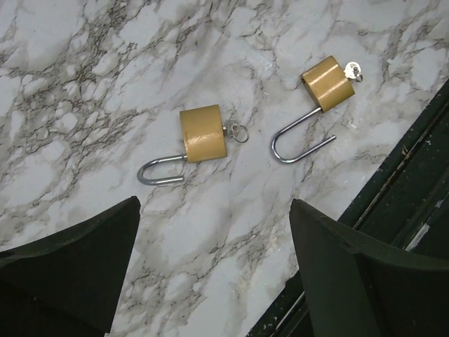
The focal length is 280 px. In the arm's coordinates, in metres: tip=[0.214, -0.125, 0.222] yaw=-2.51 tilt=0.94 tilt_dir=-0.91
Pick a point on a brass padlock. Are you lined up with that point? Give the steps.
Brass padlock: at (327, 83)
Going straight down, the gripper lands at: (227, 196)
Gap right in the image ≈ 0.125 m
Gap up in the image ≈ 0.138 m
Image right, in the arm's axes = (cos(yaw), sin(yaw)) = (cos(-2.51), sin(-2.51)) = (-0.807, -0.590)
Image up, in the arm's axes = (-sin(yaw), cos(yaw)) = (0.590, -0.807)
Move = gap right × image right + gap up × image up = 0.125 × (-0.807, -0.590) + 0.138 × (0.590, -0.807) = (-0.019, -0.185) m
New position = tip + move = (0.214, -0.125) + (-0.019, -0.185) = (0.195, -0.310) m
Length of the move = √((-0.019)² + (-0.185)²) = 0.186 m
Lined up (within 0.02 m)? 0.186 ≥ 0.02, so no
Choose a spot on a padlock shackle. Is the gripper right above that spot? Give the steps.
Padlock shackle: at (312, 112)
Going straight down, the gripper lands at: (227, 196)
Gap right in the image ≈ 0.108 m
Gap up in the image ≈ 0.105 m
Image right, in the arm's axes = (cos(yaw), sin(yaw)) = (cos(-2.51), sin(-2.51)) = (-0.807, -0.590)
Image up, in the arm's axes = (-sin(yaw), cos(yaw)) = (0.590, -0.807)
Move = gap right × image right + gap up × image up = 0.108 × (-0.807, -0.590) + 0.105 × (0.590, -0.807) = (-0.025, -0.148) m
New position = tip + move = (0.214, -0.125) + (-0.025, -0.148) = (0.189, -0.273) m
Length of the move = √((-0.025)² + (-0.148)²) = 0.150 m
Lined up (within 0.02 m)? 0.150 ≥ 0.02, so no
